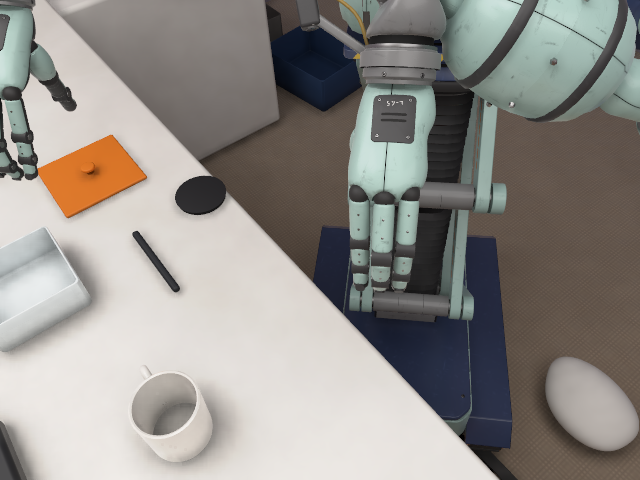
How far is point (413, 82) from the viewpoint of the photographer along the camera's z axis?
442 mm

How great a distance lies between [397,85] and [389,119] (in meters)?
0.030

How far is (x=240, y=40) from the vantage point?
1.918 meters

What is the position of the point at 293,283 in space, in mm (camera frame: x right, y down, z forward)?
(-41, 67, 867)

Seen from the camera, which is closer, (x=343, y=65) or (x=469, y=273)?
(x=469, y=273)

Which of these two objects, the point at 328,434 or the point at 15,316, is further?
the point at 15,316

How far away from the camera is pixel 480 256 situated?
1.634 m

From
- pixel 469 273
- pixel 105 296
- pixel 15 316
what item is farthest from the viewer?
pixel 469 273

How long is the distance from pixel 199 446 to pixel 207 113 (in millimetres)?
1524

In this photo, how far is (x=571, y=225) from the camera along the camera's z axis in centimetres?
186.3

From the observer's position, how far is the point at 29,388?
77.7cm

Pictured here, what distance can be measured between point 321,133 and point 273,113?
0.206 metres

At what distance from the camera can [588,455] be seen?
4.592 ft

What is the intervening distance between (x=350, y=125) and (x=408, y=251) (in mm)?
1839

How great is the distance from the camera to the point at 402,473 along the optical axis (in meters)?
0.684

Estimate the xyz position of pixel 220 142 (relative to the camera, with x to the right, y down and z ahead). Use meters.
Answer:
(-0.378, -0.371, 2.144)

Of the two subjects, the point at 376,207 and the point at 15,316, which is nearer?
the point at 376,207

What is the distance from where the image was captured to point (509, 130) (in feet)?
7.127

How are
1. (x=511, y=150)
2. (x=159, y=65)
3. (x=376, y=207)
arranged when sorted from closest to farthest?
1. (x=376, y=207)
2. (x=159, y=65)
3. (x=511, y=150)

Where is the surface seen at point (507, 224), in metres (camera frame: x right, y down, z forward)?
(0.624, -0.052, 1.878)

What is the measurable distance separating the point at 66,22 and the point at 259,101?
844 mm

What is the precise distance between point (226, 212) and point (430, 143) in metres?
0.382

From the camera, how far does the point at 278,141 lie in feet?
7.200
